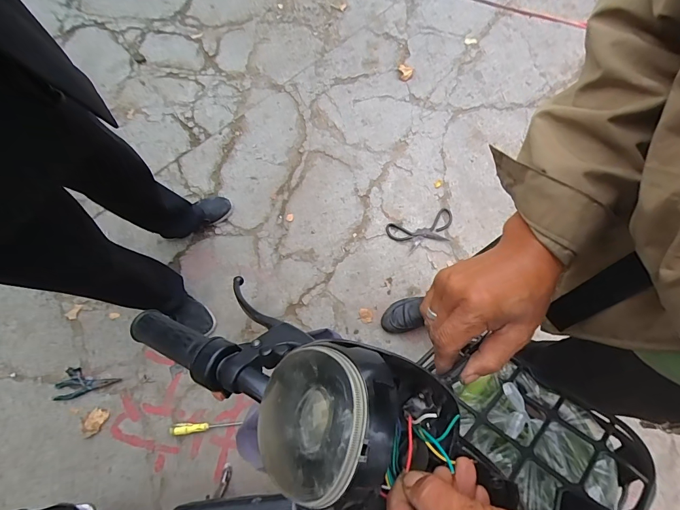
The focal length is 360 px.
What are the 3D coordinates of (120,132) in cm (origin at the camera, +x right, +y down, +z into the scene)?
(-81.2, -45.4, 134.4)

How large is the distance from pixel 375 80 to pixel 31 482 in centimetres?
173.9

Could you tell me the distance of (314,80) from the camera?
1456 millimetres

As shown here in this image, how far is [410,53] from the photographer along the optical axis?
1.506 m

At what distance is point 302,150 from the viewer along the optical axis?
54.00 inches

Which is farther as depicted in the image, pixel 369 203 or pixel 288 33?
pixel 288 33

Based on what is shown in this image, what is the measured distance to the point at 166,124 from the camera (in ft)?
4.540

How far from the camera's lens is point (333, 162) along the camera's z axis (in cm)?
135.8

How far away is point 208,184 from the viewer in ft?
4.334

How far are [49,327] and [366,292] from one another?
1.022m

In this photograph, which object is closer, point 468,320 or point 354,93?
point 468,320

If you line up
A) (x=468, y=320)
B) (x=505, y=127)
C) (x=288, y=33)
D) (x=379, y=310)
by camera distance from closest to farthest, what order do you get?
(x=468, y=320) → (x=379, y=310) → (x=505, y=127) → (x=288, y=33)

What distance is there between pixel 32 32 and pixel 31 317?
41.52 inches

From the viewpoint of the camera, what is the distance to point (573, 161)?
0.289 meters

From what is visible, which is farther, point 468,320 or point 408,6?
point 408,6

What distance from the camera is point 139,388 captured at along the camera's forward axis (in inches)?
43.77

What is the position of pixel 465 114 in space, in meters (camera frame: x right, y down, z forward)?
(0.486, -0.547, 1.408)

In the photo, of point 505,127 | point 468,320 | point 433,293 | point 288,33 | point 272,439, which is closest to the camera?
point 272,439

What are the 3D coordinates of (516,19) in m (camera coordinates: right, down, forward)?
(0.745, -0.994, 1.534)

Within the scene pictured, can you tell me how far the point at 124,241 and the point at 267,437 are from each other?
4.264 ft

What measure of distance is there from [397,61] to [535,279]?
1453 millimetres

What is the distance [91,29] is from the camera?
147.7 centimetres

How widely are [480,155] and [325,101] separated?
2.063 ft
